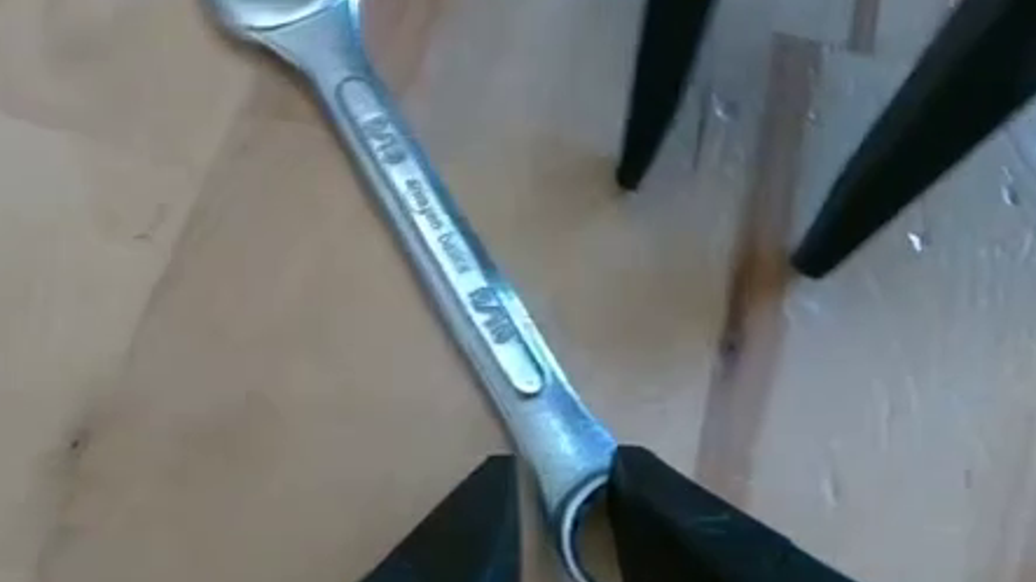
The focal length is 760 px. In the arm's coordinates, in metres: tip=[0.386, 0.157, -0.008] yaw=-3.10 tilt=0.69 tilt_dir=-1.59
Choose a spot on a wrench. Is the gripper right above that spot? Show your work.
Wrench: at (291, 12)
Spot straight below the gripper: (573, 484)
Offset right in the image ≈ -0.046 m
Offset up in the image ≈ 0.080 m
Image right, in the arm's axes = (cos(yaw), sin(yaw)) = (cos(-3.10), sin(-3.10)) = (-0.999, -0.042)
Image up, in the arm's axes = (-sin(yaw), cos(yaw)) = (0.042, -0.999)
Move = offset right × image right + offset up × image up = -0.046 × (-0.999, -0.042) + 0.080 × (0.042, -0.999) = (0.049, -0.078) m
Goal = tip + move = (0.386, 0.157) + (0.049, -0.078) = (0.435, 0.079) m
Distance to move = √(0.049² + (-0.078)²) = 0.092 m
Lined up (within 0.02 m)? 0.092 ≥ 0.02, so no
